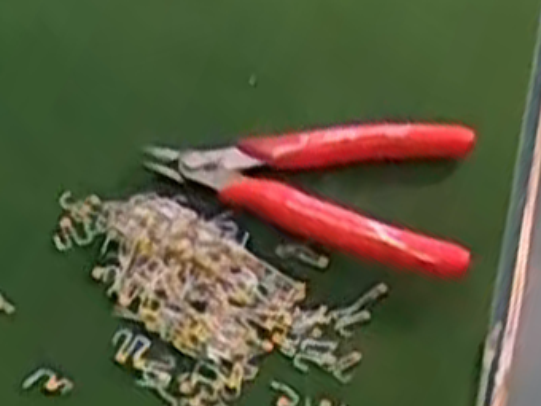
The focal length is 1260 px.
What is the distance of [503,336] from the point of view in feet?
1.40

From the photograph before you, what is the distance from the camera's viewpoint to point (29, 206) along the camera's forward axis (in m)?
0.46

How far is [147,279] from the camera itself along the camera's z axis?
0.43 metres

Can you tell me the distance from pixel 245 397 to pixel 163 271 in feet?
0.18

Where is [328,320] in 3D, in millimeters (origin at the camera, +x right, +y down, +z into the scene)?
(20, 40, 425)

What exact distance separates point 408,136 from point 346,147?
24mm

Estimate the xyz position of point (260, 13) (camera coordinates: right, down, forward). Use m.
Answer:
(-0.005, -0.086, 0.575)

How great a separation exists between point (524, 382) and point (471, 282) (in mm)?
909

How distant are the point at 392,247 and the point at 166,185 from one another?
8.7cm

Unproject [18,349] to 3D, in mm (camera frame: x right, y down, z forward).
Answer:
(-81, 47, 407)

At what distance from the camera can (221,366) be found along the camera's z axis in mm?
408

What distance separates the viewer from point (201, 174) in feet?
1.53

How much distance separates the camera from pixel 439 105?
1.839 feet

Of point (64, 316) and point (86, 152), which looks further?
point (86, 152)

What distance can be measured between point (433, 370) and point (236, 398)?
6.8 centimetres

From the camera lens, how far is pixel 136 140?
0.49m

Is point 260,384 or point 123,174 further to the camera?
point 123,174

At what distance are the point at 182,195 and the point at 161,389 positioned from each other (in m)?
0.09

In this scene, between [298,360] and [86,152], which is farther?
[86,152]

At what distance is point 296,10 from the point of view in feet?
1.87

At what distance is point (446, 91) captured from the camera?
55.2 centimetres
